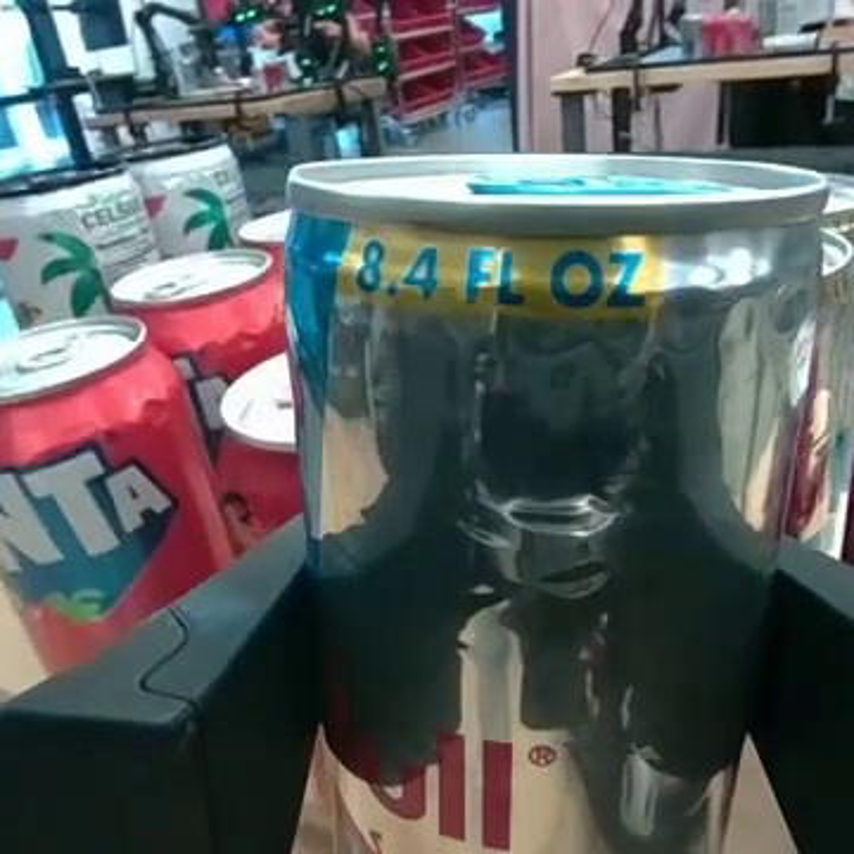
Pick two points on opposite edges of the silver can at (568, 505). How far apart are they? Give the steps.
Physical size ≈ 4.7 cm
Opposite edges: (307, 505), (784, 505)
Size in pixels = 784 - 307 = 477 px
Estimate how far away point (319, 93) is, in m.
3.00
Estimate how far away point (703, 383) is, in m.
0.06
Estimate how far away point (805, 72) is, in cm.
224.6
